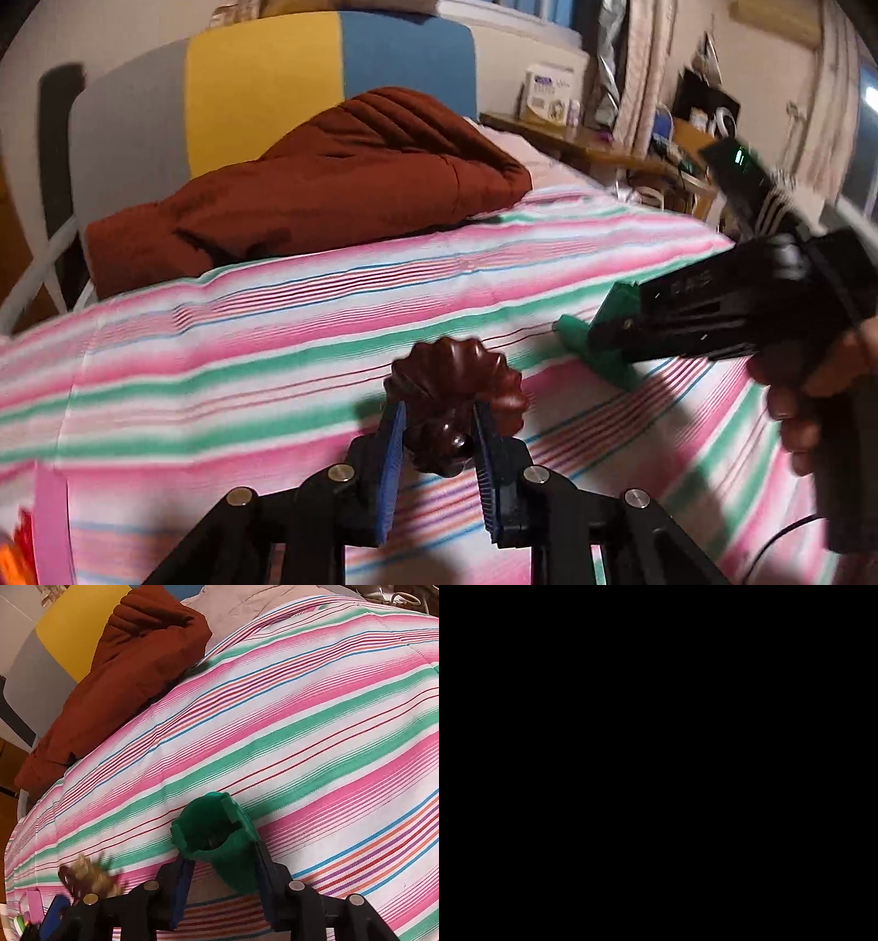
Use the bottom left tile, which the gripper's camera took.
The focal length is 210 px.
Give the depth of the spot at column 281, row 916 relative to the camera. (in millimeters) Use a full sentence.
The range from the camera to the spot at column 281, row 916 is 56mm.
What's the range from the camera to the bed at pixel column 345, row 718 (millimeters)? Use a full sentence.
The z-distance from the camera to the bed at pixel column 345, row 718 is 138mm.
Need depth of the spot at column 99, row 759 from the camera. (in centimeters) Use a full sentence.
Looking through the camera, the spot at column 99, row 759 is about 24.1cm away.
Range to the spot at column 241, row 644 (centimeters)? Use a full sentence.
Along the camera's viewing axis, the spot at column 241, row 644 is 22.9cm out.
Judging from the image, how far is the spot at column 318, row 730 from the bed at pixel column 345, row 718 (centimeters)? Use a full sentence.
The estimated distance from the bed at pixel column 345, row 718 to the spot at column 318, row 730 is 2.6cm.
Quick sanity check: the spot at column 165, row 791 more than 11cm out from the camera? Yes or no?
yes
